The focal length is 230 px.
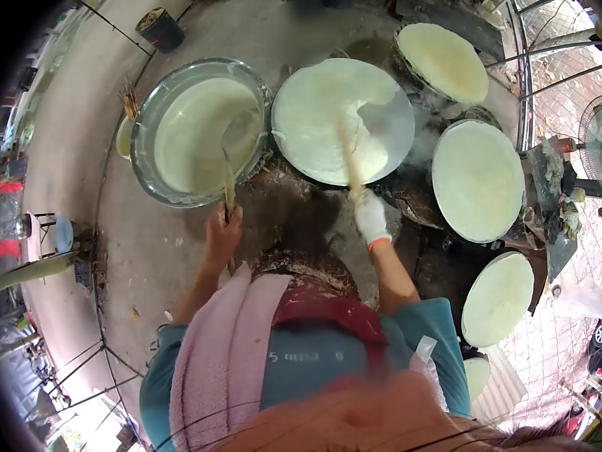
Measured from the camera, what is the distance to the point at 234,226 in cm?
40.5

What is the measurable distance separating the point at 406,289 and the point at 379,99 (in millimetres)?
495

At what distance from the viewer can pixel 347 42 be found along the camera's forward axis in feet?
4.003

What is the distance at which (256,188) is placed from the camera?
4.367ft

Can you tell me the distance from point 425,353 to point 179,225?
1533 mm

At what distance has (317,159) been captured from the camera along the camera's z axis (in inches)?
22.44

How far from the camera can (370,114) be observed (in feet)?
1.794

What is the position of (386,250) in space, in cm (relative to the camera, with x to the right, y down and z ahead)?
(17.7, 5.1, 46.0)

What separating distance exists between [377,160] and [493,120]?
1020 mm

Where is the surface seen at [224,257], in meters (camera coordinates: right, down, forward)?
(-0.137, 0.055, 0.397)

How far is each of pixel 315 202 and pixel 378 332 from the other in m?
1.076

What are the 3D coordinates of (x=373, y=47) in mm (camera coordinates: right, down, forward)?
(455, -1269, 1213)

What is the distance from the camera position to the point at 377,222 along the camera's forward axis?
0.484 m

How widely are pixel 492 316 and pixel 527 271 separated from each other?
218 millimetres

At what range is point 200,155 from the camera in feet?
2.551

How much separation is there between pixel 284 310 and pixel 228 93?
2.519ft

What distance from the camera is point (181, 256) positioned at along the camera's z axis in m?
1.422

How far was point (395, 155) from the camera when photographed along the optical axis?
21.88 inches
